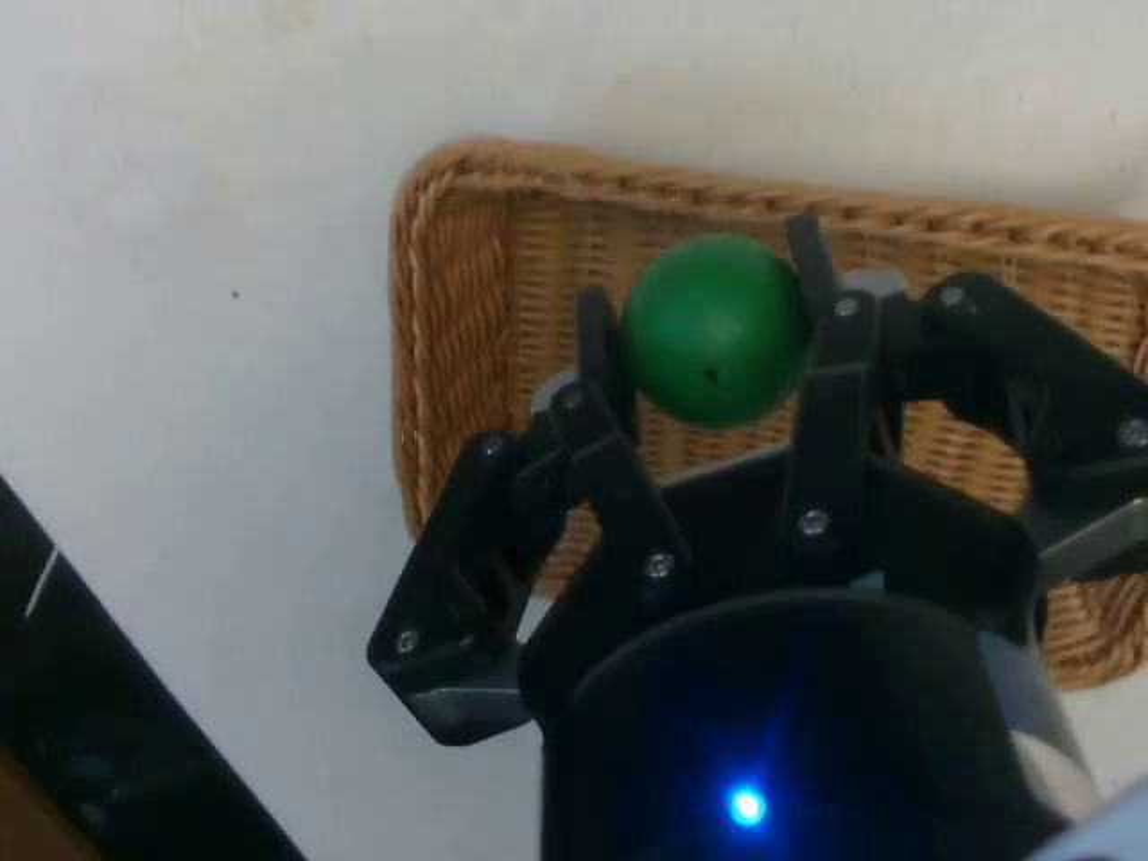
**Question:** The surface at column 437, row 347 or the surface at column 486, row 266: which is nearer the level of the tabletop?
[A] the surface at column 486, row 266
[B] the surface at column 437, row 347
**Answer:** A

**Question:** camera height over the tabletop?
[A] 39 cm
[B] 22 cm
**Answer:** A

